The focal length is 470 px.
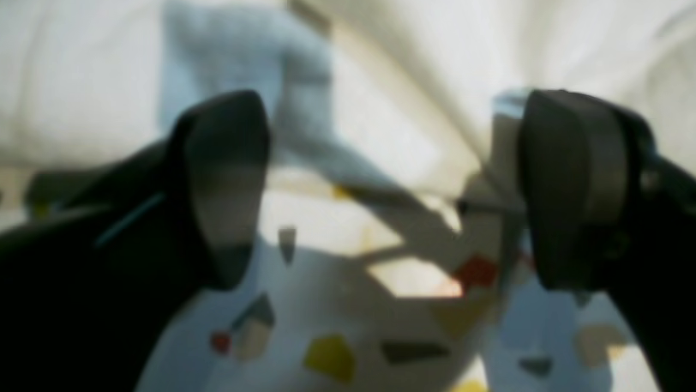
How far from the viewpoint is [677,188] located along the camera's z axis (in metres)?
0.065

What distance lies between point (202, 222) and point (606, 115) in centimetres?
6.9

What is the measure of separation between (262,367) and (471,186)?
0.199ft

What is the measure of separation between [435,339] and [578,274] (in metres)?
0.037

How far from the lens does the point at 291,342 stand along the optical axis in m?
0.107

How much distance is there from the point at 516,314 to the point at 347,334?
1.48 inches

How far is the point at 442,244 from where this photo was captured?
4.01 inches

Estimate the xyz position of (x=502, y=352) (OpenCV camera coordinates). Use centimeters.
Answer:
(3.5, 3.5, 10.3)

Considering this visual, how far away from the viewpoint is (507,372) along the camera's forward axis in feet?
0.338

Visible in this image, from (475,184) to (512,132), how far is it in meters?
0.014

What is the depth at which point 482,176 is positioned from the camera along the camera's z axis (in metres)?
0.099

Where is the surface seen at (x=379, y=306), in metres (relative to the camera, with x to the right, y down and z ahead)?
(0.007, 0.024, 0.105)

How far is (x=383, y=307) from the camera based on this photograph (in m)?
0.105

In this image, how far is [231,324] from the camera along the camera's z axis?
0.108 metres

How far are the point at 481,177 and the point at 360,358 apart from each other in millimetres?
48

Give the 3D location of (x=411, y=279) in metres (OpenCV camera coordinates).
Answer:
(0.014, 0.018, 0.104)

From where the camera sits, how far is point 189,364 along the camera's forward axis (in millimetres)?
111

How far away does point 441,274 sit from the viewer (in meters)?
0.103
